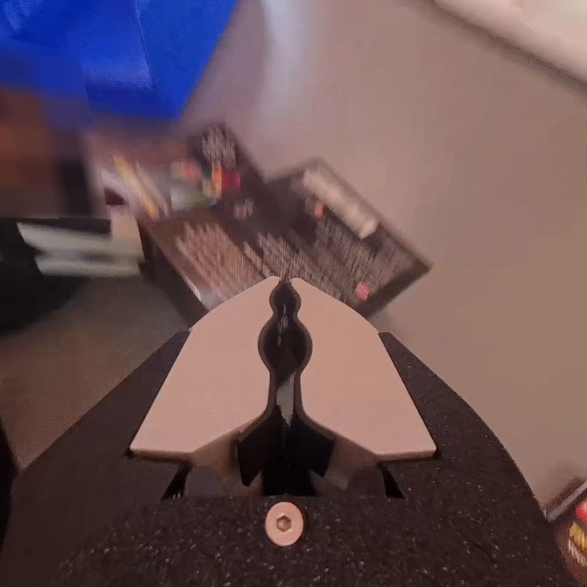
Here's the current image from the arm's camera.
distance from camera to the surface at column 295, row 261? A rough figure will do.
about 0.16 m
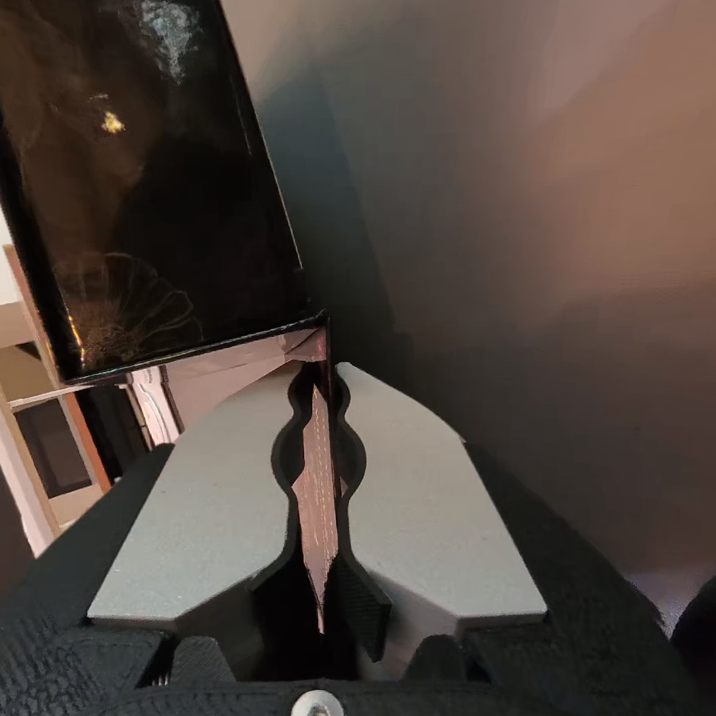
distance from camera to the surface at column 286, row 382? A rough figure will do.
about 0.11 m
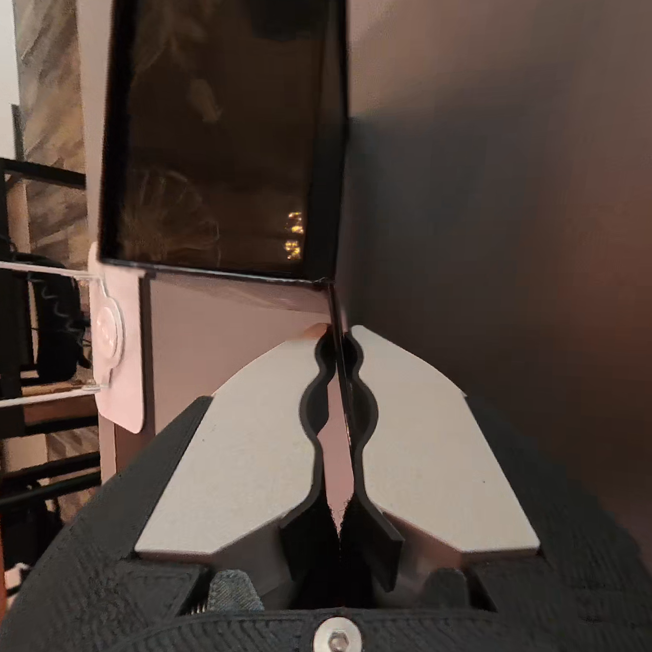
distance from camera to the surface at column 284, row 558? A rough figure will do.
about 0.07 m
